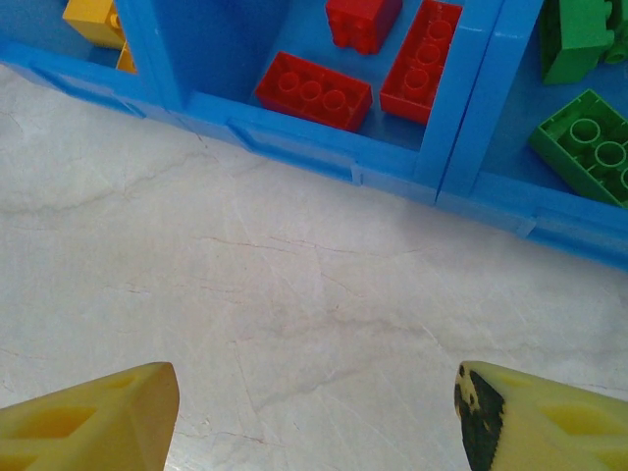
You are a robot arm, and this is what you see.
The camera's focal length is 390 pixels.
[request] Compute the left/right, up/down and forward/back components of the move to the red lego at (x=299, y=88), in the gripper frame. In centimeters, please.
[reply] 0.8 to the left / 5.0 up / 17.9 forward
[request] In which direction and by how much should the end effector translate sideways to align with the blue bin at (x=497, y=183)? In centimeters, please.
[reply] 7.9 to the right
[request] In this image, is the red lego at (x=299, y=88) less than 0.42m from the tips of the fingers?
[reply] yes
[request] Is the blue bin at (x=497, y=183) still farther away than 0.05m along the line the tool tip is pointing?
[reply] yes
